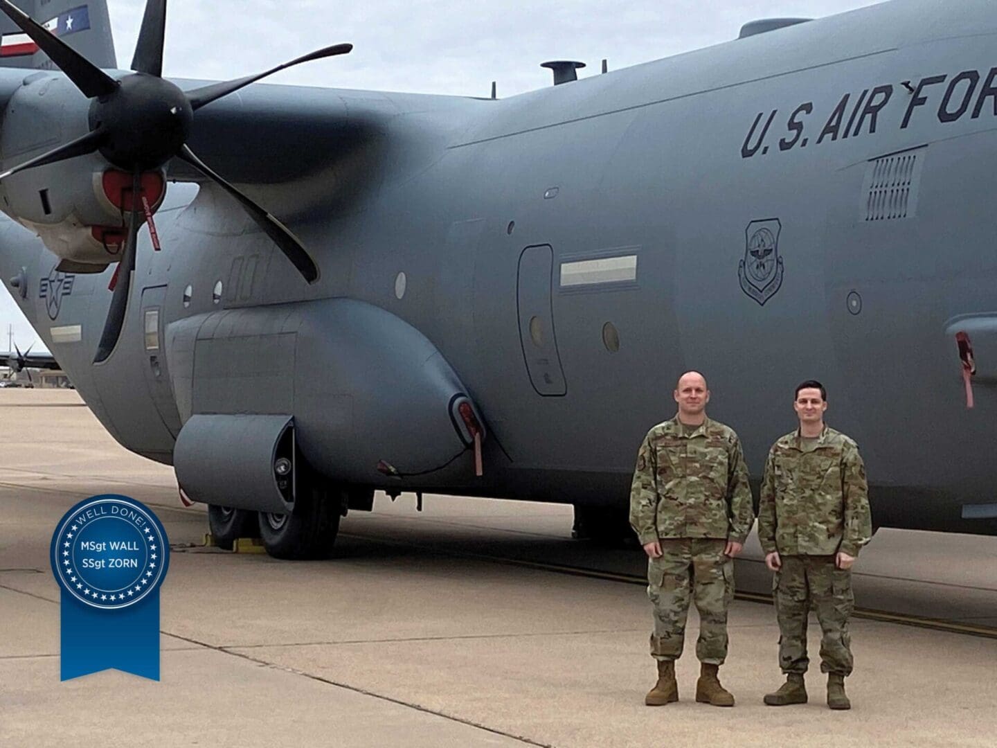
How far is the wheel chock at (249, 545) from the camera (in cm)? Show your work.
Endpoints: (232, 548), (265, 549)
Real size ≈ 31.0 cm
Apparent size = √((265 − 232)² + (549 − 548)²) = 33 px
Focal length ≈ 1590 px
Depth = focal length × real size ÷ apparent size = 1590 × 31.0 ÷ 33 = 1493.6 cm
